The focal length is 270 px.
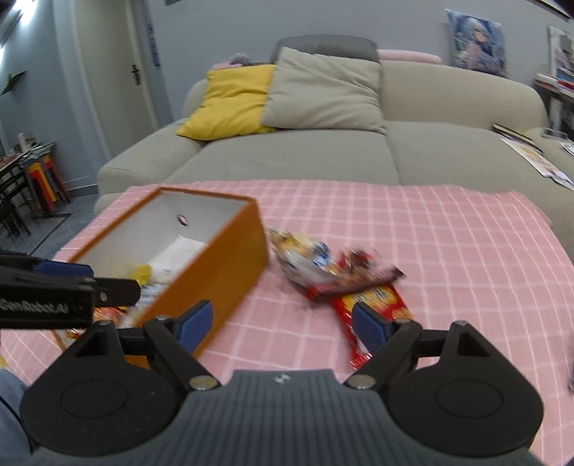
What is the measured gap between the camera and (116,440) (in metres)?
0.033

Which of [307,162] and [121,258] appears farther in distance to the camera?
[307,162]

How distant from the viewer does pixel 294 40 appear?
1.023m

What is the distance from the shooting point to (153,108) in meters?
2.500

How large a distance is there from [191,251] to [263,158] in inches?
16.14

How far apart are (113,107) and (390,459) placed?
2.908m

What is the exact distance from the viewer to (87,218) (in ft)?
5.464

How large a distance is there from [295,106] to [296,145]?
0.642 ft

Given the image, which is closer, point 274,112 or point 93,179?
point 274,112

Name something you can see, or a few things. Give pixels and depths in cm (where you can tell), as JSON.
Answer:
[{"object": "box", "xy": [215, 280], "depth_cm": 30.2}, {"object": "pale bag", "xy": [305, 258], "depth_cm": 31.9}, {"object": "red packet", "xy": [373, 301]}, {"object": "bar", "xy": [355, 283], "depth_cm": 32.7}]

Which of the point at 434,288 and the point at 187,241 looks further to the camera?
the point at 187,241

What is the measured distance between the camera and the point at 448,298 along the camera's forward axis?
1.018 feet

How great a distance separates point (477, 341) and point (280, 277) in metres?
0.336

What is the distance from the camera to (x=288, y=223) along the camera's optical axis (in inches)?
19.13

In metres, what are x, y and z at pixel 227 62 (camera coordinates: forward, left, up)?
(1.194, 0.304, 0.969)

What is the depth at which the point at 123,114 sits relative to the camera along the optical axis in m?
2.137

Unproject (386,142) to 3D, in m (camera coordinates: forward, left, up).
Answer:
(0.795, -0.335, 0.328)

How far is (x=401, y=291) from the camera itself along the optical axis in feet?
1.106
